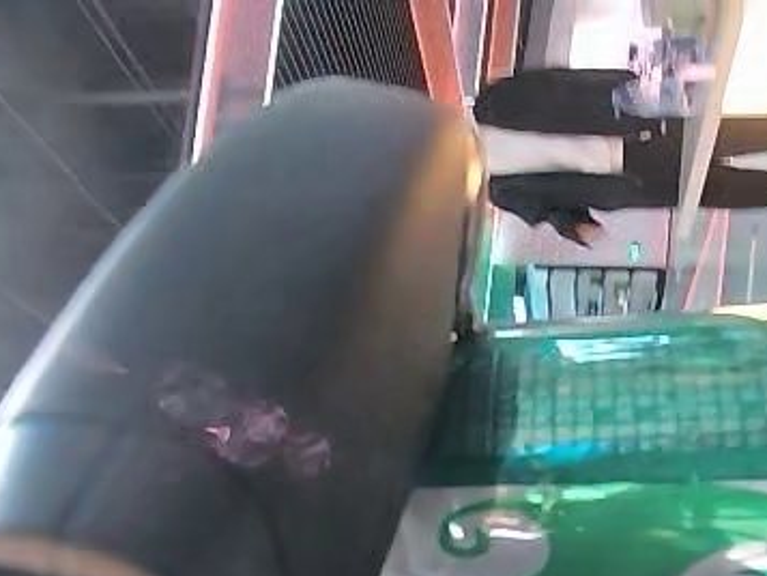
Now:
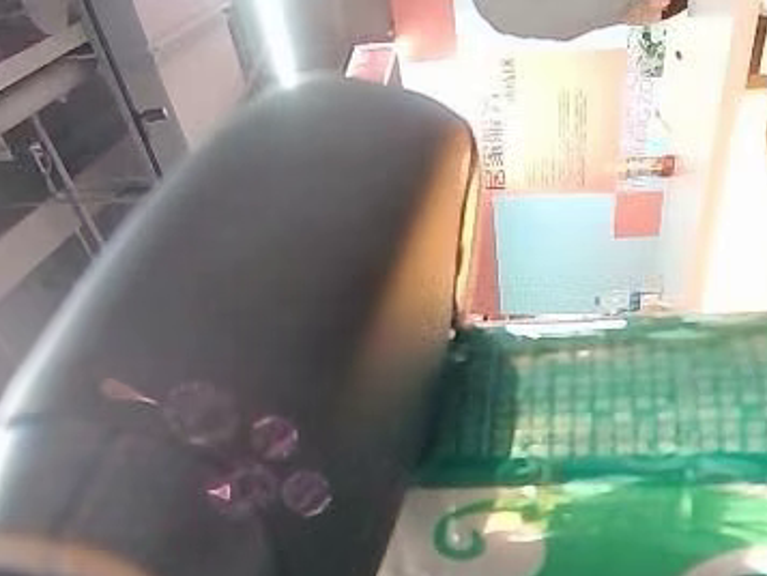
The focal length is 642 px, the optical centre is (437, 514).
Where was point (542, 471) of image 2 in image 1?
moved
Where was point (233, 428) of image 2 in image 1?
moved
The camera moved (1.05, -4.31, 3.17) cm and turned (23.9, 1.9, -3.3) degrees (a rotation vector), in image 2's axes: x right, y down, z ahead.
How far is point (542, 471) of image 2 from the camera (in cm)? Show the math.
Match in image 1: it moved, so can't triangulate
Depth: about 7.1 cm
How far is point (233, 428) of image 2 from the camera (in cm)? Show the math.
Match in image 1: it moved, so can't triangulate
Depth: about 4.9 cm
